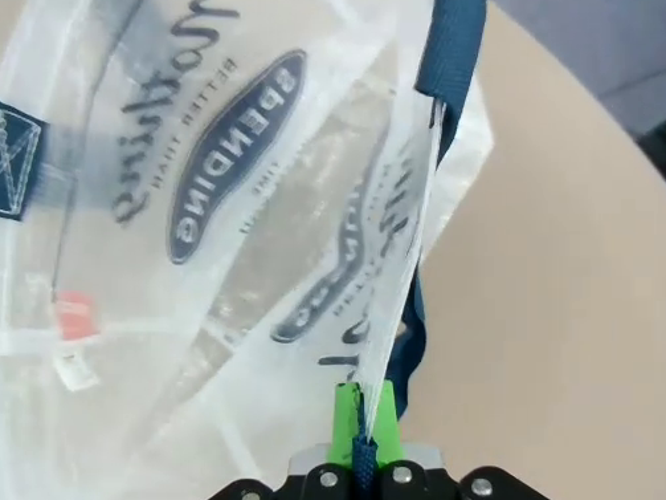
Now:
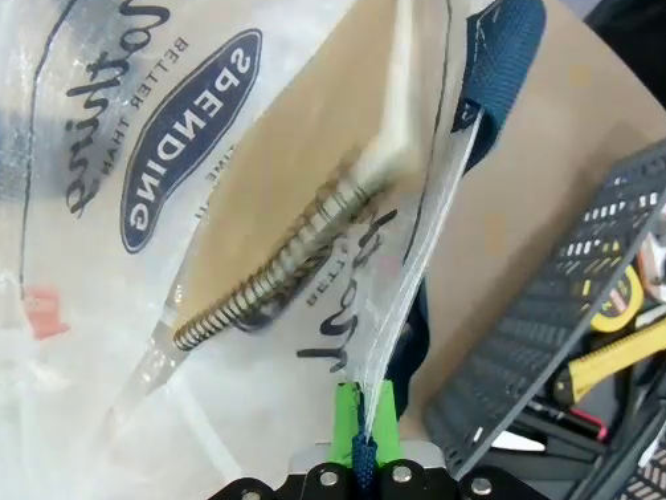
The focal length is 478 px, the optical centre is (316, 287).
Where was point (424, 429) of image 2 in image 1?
hidden
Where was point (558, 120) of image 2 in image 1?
[545, 166]
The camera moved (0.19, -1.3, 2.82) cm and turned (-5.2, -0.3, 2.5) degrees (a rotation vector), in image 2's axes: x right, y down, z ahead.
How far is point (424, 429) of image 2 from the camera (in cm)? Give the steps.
Same point in image 1: hidden, so can't triangulate
Estimated depth ≈ 35.1 cm
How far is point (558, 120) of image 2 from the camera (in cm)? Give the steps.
Same point in image 1: (545, 166)
Lens distortion: too large to triangulate
Estimated depth ≈ 34.7 cm
